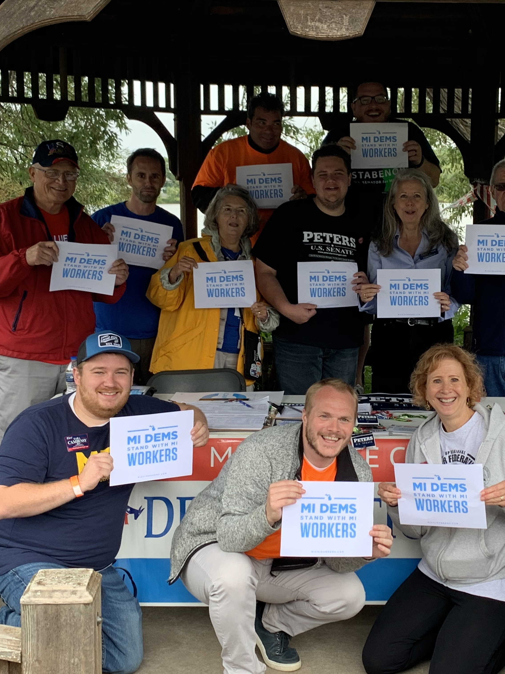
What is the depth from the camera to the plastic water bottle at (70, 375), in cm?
474.6
